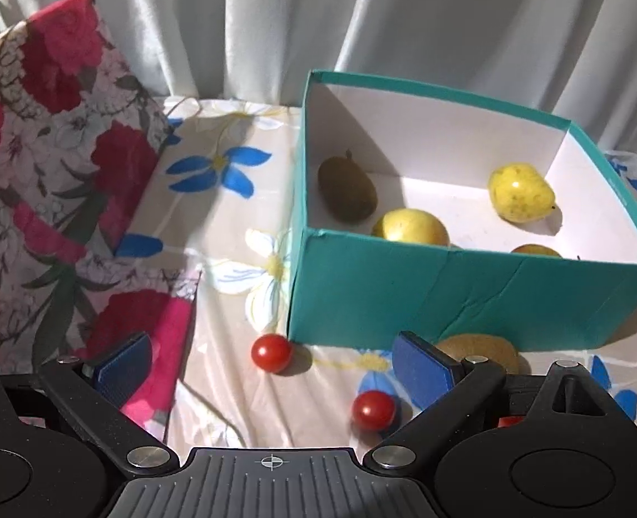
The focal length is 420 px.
The teal box @ (448, 297) lies at roughly 0.24 m from the camera.
The point at (255, 187) lies at roughly 0.39 m from the camera.
The point at (14, 184) lies at roughly 0.23 m from the camera.
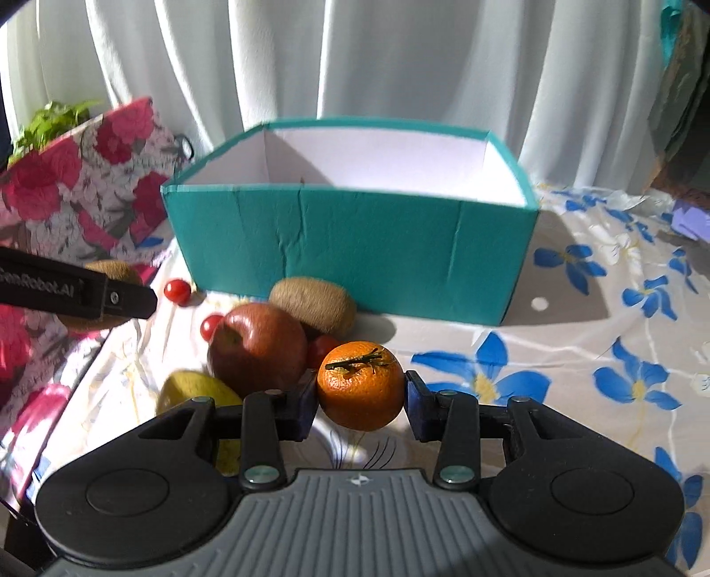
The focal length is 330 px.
The red apple @ (258, 351) lies at roughly 0.19 m from the camera.
The point at (81, 264) lies at roughly 0.30 m from the camera.
The orange mandarin @ (360, 385) lies at roughly 0.11 m from the camera.
